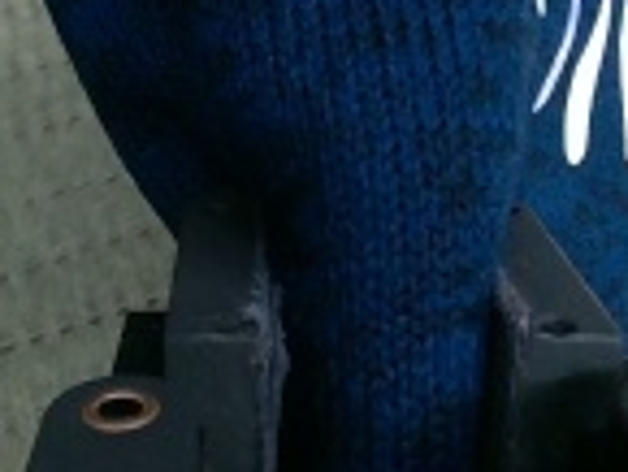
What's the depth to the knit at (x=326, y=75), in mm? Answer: Somewhere near 83 mm.
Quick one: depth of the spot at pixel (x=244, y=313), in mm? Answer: I'd say 76 mm.
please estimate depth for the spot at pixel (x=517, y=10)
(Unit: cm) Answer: Looks like 8.8 cm.
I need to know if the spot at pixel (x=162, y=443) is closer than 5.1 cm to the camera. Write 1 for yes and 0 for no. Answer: 0
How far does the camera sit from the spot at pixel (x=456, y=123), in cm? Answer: Depth: 8.4 cm.
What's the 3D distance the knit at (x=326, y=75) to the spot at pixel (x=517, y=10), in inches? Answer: Around 0.8 in, point to point.
